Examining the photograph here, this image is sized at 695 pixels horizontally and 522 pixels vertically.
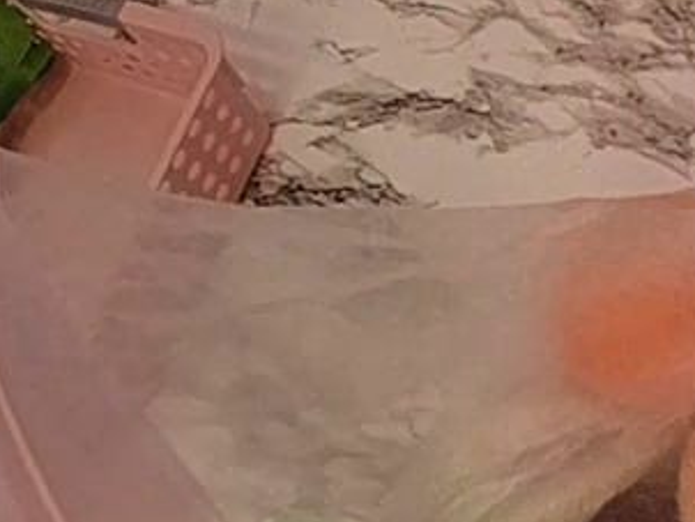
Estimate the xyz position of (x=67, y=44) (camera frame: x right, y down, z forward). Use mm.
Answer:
(-157, -124, 420)

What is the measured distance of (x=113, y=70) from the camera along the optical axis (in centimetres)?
42.2

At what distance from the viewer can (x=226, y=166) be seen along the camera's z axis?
36.5 centimetres

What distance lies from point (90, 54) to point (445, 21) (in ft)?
0.631

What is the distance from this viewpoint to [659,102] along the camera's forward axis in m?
0.350

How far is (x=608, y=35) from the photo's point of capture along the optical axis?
365 millimetres

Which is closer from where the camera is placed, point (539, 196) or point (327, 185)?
point (539, 196)

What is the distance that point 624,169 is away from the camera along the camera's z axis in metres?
0.347

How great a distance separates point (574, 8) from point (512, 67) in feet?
0.152

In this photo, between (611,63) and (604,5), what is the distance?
3.3 centimetres

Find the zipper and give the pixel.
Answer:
(47, 516)

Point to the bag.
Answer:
[153, 424]

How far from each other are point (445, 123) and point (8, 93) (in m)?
0.245

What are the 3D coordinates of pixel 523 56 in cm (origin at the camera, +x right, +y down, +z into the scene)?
(8.7, -10.0, 37.5)

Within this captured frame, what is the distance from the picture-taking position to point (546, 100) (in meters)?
0.366

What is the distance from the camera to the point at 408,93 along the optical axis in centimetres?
38.7

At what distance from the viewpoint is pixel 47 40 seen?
1.388 feet
